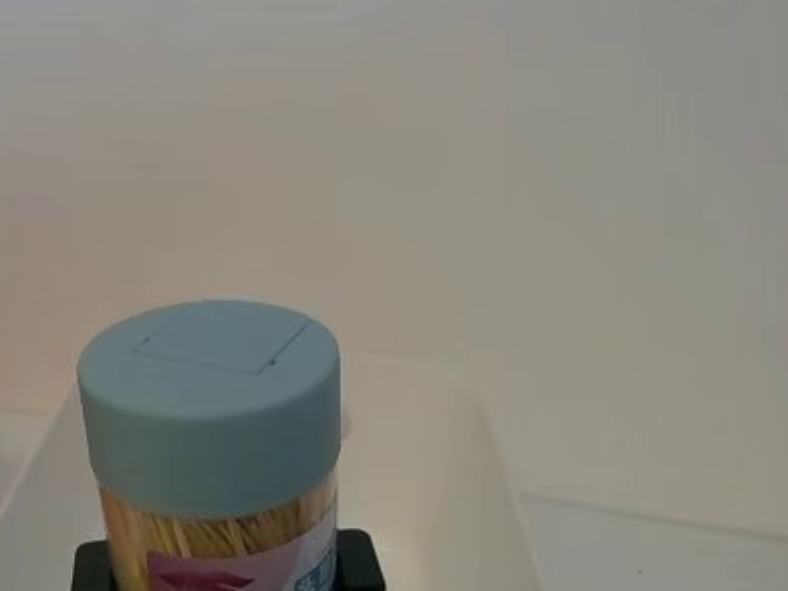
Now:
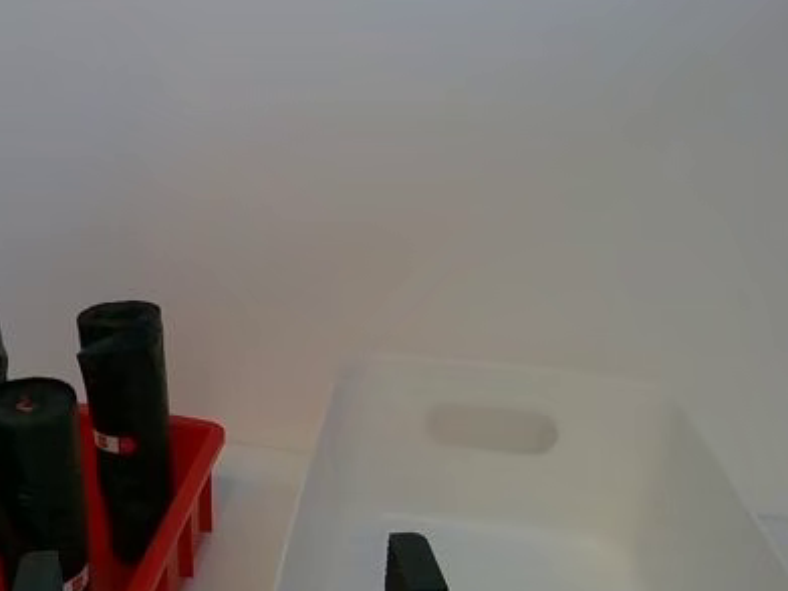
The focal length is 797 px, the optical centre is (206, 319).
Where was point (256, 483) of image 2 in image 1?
[16, 461]
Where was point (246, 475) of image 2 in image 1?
[5, 452]
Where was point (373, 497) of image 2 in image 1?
hidden
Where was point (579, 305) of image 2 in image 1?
[387, 273]
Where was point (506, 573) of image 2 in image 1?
hidden
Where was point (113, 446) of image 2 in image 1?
out of view
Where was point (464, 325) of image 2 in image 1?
[259, 289]
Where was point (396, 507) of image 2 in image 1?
hidden
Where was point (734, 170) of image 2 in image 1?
[565, 129]
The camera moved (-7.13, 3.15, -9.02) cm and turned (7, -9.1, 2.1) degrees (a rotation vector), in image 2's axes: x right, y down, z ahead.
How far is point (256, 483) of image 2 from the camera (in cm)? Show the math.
In image 1: (16, 461)
Lens distortion: small
Corrected for the turn = (16, 461) rotated by (-7, 9.1, -2.1) degrees = (150, 564)
Shift in x = 150 − 256 = -106 px
Pixels from centre = 150 − 206 = -56 px
Depth = (focal length × move right − pixels from centre × move ahead) / shift = (797 × (-7.13) − (-56) × (-9.02)) / (-106) = (-5682.61 − 505.12) / (-106) = -6187.73 / (-106) = 58.4 cm
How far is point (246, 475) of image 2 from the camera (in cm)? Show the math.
In image 1: (5, 452)
Lens distortion: small
Corrected for the turn = (5, 452) rotated by (-7, 9.1, -2.1) degrees = (139, 555)
Shift in x = 139 − 246 = -107 px
Pixels from centre = 139 − 206 = -67 px
Depth = (focal length × move right − pixels from centre × move ahead) / shift = (797 × (-7.13) − (-67) × (-9.02)) / (-107) = (-5682.61 − 604.34) / (-107) = -6286.95 / (-107) = 58.8 cm
